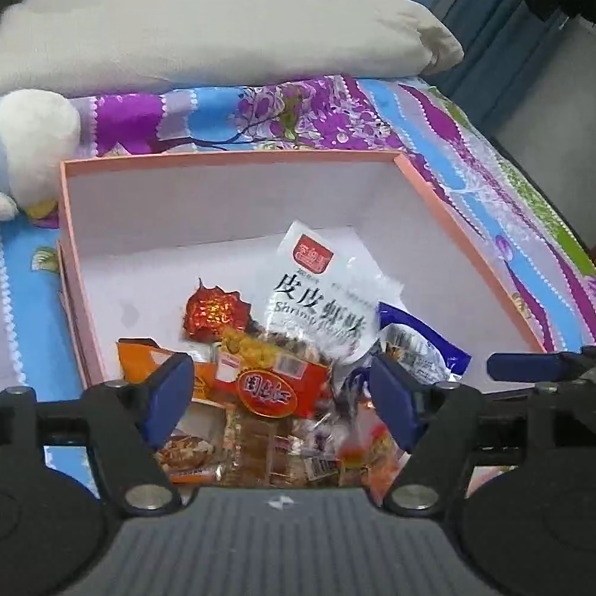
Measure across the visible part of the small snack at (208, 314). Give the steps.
Actual size ≈ 5.2 cm
Endpoints: (185, 307), (245, 326)
Size in pixels = √((245 − 185)² + (326 − 307)²) = 63 px
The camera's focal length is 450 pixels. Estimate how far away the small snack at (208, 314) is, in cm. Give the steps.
Depth = focal length × actual size ÷ size in pixels = 450 × 5.2 ÷ 63 = 37.1 cm
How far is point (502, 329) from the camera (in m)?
0.38
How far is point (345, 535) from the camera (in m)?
0.05
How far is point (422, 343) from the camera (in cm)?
39.1
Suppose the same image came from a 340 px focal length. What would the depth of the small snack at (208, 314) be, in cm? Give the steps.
Depth = focal length × actual size ÷ size in pixels = 340 × 5.2 ÷ 63 = 28.1 cm
